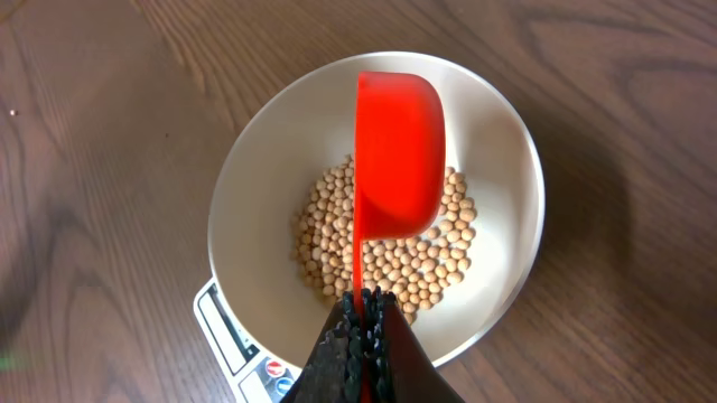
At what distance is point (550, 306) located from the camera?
0.728 ft

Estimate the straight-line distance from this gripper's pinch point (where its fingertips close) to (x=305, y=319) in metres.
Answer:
0.113

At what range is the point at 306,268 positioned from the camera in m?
0.232

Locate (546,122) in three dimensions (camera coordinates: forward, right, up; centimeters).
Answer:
(26.2, 13.9, 5.6)

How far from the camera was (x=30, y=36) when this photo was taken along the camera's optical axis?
57.1 centimetres

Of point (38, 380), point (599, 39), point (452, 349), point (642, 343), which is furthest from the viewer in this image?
point (38, 380)

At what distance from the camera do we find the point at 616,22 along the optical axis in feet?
0.890

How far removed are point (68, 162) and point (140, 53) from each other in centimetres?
16.1

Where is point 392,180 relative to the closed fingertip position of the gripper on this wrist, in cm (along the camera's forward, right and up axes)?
(0.7, 1.1, 4.0)

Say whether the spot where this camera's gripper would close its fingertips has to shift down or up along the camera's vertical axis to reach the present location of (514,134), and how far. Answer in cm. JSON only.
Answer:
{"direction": "up", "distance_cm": 6.4}

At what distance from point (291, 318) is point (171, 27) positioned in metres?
0.431

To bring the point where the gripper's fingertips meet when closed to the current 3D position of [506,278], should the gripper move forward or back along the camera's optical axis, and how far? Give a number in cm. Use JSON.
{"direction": "forward", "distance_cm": 5.6}

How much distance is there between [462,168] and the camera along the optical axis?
0.220 m

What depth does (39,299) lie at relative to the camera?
1.197ft

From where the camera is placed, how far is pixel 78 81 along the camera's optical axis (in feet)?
1.583

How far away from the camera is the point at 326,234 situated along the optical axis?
0.762 feet

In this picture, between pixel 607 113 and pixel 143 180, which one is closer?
pixel 607 113

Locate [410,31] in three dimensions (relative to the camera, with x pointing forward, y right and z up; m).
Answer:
(0.331, 0.051, 0.153)

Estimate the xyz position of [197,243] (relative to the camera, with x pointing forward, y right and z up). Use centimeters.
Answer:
(32.5, -14.1, -3.9)

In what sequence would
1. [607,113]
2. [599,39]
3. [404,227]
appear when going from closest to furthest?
1. [404,227]
2. [607,113]
3. [599,39]

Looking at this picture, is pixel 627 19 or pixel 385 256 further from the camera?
pixel 627 19

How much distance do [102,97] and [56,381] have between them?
32.2cm

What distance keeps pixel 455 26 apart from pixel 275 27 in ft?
0.635

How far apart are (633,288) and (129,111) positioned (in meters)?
0.503

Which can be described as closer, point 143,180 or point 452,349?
point 452,349

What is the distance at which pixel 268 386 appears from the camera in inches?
9.58

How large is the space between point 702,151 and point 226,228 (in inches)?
11.54
